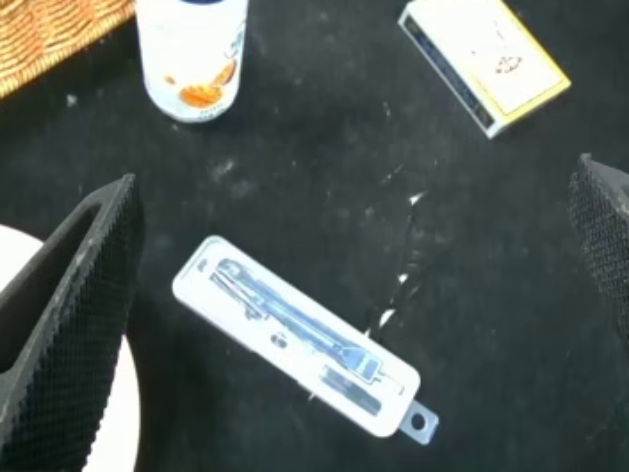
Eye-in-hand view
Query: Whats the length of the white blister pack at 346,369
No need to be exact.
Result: ~0.15 metres
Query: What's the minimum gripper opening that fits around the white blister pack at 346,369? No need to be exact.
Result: ~0.04 metres
